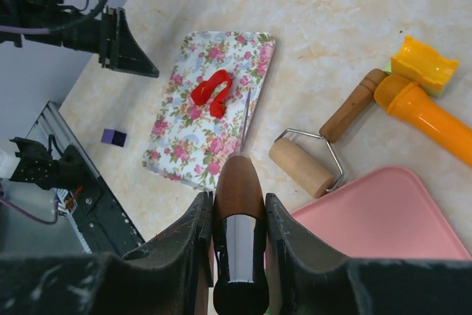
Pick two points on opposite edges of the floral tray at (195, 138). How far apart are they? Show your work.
Actual span ≈ 30.2 cm
Edge pixels: (181, 181), (233, 31)
Apparent span = √((233 - 181)² + (181 - 31)²) = 159 px
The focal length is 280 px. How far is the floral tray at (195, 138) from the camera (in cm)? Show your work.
Distance = focal length × actual span / apparent span = 280 × 30.2 / 159 = 53.2 cm
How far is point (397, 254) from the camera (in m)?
0.344
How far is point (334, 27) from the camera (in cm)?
45.0
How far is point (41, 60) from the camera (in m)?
0.743
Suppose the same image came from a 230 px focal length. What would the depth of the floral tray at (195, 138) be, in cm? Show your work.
Distance = focal length × actual span / apparent span = 230 × 30.2 / 159 = 43.7 cm
